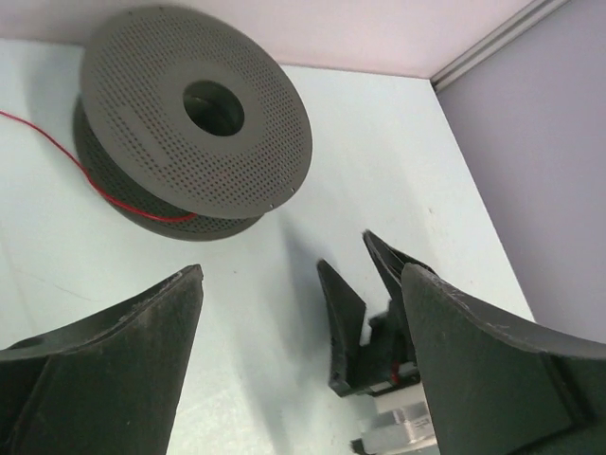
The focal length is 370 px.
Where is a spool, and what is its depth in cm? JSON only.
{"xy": [192, 123], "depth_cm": 29.6}
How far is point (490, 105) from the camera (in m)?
0.70
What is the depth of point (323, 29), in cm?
46.1
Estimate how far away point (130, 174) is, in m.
0.25
